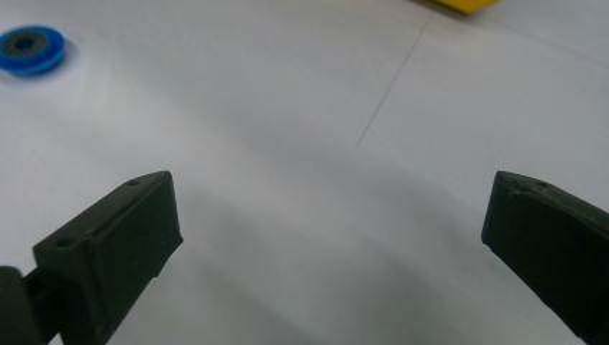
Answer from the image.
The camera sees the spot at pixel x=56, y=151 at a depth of 12.2 centimetres.
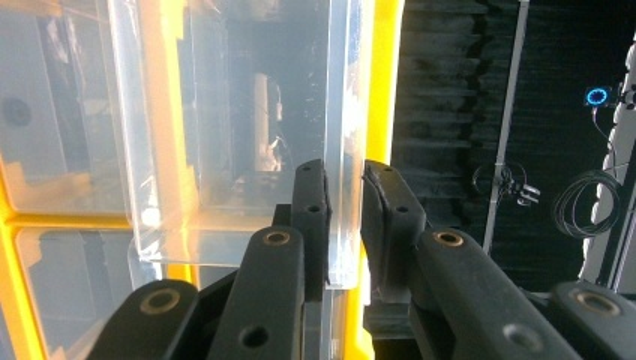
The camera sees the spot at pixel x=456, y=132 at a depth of 183.8 centimetres.
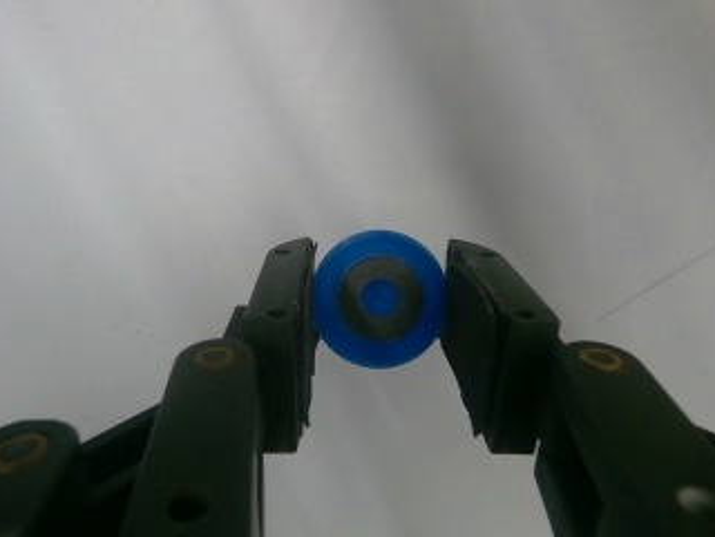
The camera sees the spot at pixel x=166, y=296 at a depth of 15.0 centimetres.
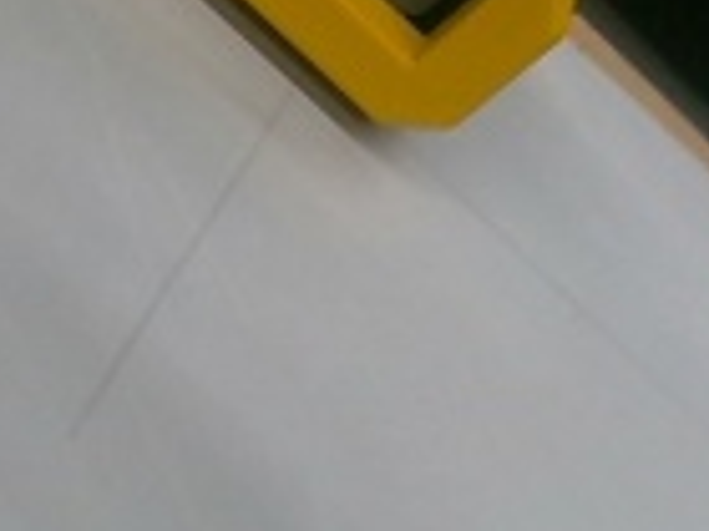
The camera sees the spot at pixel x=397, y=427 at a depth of 20.4 centimetres.
